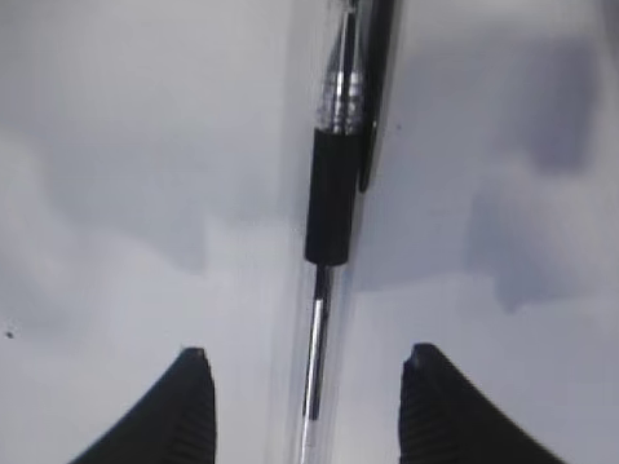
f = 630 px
In gripper-forward terms, how far away is the pen at (332, 191) from the tips? A rough figure will do.
0.03 m
aligned with the pen at (332, 191) within 0.01 m?
1) Yes 2) No
2)
